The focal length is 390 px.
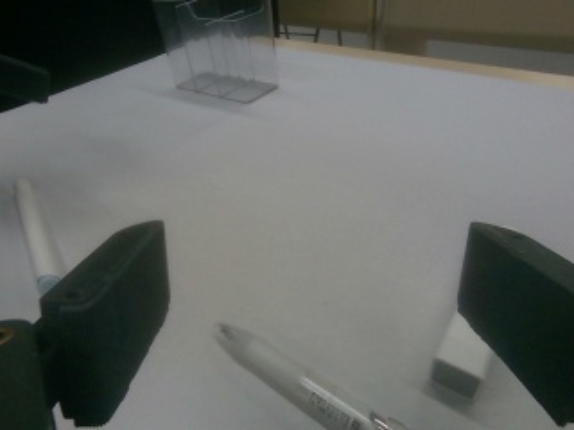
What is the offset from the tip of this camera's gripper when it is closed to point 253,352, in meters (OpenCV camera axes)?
(-0.022, 0.059, 0.078)

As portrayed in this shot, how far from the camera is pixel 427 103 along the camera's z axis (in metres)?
0.393

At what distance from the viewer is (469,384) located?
15.7cm

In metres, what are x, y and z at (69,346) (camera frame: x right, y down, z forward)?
(-0.035, 0.021, 0.061)

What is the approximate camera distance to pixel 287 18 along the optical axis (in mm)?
2023

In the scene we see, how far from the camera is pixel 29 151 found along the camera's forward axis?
38.3 centimetres

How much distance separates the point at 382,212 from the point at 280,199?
2.89 inches

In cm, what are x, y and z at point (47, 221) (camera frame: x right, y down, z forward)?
(-18.1, 0.5, 28.8)

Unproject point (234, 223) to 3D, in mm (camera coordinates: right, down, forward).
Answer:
(-37, 6, 270)

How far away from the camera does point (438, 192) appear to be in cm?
27.7

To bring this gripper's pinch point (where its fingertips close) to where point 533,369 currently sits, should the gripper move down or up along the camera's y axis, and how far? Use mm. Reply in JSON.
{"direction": "down", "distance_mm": 20}

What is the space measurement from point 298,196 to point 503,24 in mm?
1622

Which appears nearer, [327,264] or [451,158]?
[327,264]

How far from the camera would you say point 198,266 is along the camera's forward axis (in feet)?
0.787

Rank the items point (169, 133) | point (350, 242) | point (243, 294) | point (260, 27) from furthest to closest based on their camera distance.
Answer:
1. point (260, 27)
2. point (169, 133)
3. point (350, 242)
4. point (243, 294)

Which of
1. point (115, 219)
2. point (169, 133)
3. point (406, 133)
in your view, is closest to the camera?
point (115, 219)

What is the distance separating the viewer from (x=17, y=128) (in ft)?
1.410

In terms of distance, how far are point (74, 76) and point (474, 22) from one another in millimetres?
1514

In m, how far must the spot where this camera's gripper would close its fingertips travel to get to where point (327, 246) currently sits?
0.134

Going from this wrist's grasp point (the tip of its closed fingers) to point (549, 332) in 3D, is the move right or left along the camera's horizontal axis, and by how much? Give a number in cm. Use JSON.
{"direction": "right", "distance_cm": 4.0}

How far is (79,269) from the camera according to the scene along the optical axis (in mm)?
72

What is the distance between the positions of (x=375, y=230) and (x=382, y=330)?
0.076 metres

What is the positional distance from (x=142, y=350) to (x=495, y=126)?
13.99 inches

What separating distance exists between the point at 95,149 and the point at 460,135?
33.7 cm

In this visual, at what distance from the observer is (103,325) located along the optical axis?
0.064 meters

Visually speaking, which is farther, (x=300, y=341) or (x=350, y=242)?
(x=350, y=242)

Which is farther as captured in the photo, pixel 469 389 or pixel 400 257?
pixel 400 257
